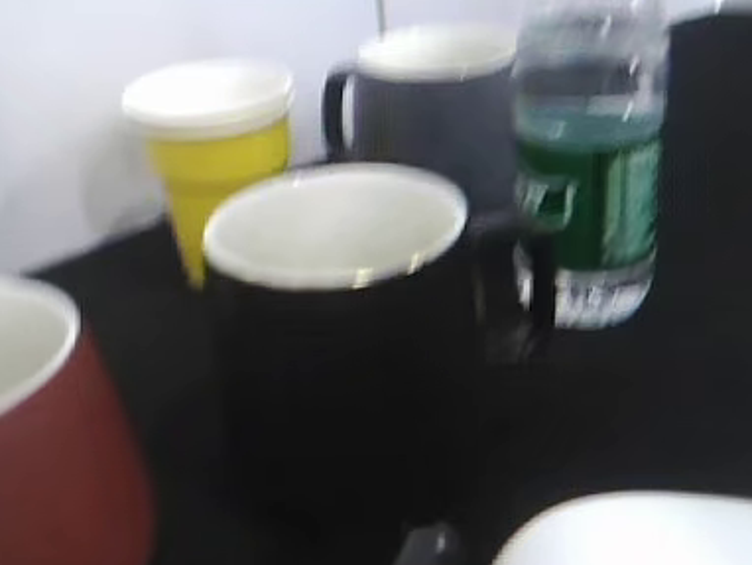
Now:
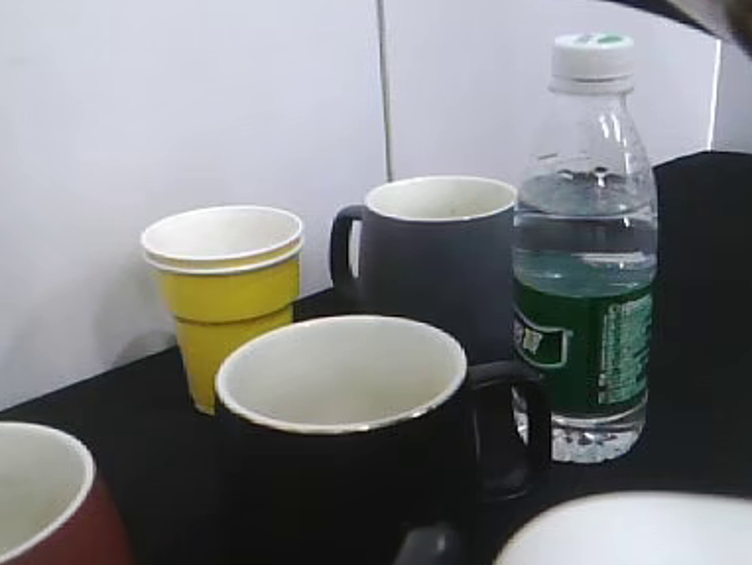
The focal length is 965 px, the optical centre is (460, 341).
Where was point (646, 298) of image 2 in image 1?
[655, 148]
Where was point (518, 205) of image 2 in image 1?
[519, 52]
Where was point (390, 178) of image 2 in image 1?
[383, 31]
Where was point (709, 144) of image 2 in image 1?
[718, 8]
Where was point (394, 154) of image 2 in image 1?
[387, 9]
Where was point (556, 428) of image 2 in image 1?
[560, 286]
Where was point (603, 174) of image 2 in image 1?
[609, 16]
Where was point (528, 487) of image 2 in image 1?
[533, 345]
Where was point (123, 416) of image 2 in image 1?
[114, 287]
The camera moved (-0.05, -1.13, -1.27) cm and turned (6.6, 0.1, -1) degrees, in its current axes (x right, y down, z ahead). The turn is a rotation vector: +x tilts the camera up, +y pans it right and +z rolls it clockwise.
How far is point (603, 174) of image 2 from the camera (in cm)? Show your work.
Match in image 1: (609, 16)
Lens distortion: small
Corrected for the turn = (609, 16) rotated by (-6.6, -0.1, 1) degrees = (607, 138)
Parallax in y = 138 − 174 = -36 px
Pixels from centre = 138 − 341 = -203 px
Depth = (focal length × move down − pixels from centre × move ahead) / parallax = (965 × (-1.13) − (-203) × (-1.27)) / (-36) = (-1090.45 − 257.81) / (-36) = -1348.26 / (-36) = 37.5 cm
